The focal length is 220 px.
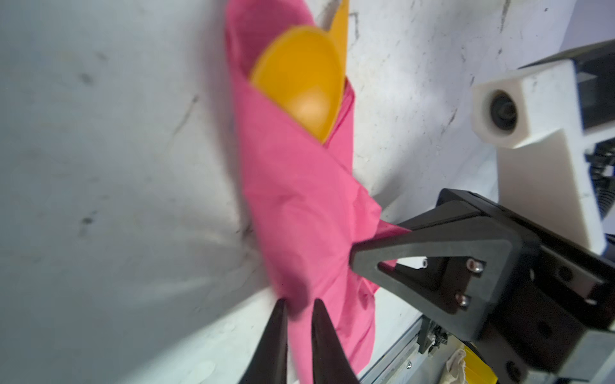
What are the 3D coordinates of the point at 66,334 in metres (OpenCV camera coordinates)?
(-0.070, 0.041, 0.064)

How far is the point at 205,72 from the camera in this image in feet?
0.215

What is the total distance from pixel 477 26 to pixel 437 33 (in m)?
0.067

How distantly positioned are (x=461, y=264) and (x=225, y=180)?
134mm

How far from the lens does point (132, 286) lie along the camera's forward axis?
0.072m

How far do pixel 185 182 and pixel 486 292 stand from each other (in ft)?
0.498

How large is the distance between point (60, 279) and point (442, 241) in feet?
0.498

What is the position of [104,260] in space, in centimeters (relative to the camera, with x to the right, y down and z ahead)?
(-5.9, 2.0, 6.5)

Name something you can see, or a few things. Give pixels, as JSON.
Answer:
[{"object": "spoon bowl", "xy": [299, 86]}]

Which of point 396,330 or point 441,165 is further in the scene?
point 396,330

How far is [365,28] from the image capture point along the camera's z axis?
0.326 ft

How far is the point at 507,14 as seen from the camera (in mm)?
198

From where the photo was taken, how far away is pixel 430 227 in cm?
12.8

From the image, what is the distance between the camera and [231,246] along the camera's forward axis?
9.0cm

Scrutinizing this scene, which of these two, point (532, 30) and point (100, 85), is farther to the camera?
point (532, 30)

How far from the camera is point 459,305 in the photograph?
12.2 cm

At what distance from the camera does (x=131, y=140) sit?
61 mm

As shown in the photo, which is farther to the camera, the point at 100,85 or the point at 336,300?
the point at 336,300
